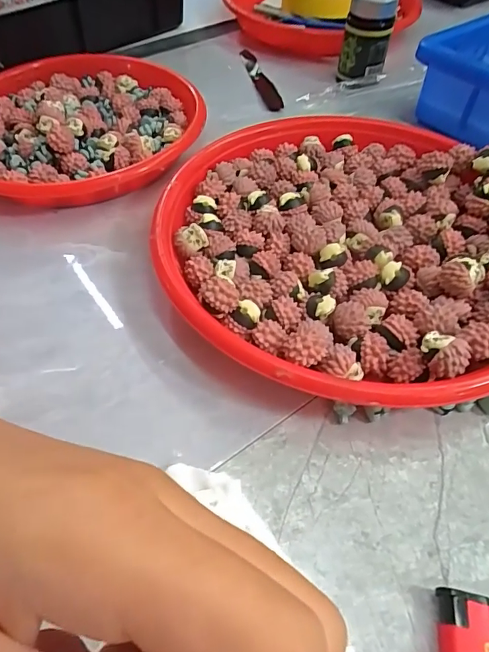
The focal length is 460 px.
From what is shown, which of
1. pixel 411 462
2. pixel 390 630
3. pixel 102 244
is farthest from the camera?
pixel 102 244

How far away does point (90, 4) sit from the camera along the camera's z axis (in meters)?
0.416

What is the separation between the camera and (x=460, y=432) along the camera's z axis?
0.732 feet

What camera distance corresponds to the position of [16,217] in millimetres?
308

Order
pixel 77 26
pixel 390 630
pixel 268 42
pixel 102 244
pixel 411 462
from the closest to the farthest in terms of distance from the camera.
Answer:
pixel 390 630, pixel 411 462, pixel 102 244, pixel 77 26, pixel 268 42

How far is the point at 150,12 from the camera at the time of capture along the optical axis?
49.7cm

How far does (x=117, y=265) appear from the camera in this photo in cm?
28.4

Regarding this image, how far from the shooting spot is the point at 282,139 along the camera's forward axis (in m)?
0.344

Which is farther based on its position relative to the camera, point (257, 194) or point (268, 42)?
point (268, 42)

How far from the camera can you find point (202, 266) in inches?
10.08

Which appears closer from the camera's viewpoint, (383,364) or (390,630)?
(390,630)

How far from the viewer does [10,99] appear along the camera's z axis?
370mm

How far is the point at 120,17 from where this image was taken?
1.607 ft

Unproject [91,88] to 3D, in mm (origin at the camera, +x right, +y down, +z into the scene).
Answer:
(-136, -212, 389)

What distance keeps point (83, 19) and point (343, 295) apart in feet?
1.315

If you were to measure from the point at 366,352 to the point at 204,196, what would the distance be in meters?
0.146

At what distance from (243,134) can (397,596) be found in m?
0.294

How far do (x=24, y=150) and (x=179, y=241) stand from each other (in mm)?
164

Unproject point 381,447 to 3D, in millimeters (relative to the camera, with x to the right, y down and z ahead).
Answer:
(63, 56, 217)

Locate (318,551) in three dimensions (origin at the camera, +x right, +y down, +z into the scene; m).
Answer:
(0.029, 0.090, 0.190)

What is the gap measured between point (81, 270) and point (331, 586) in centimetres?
21.4

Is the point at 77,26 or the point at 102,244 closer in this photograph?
the point at 102,244

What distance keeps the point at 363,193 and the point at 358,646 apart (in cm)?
24.8
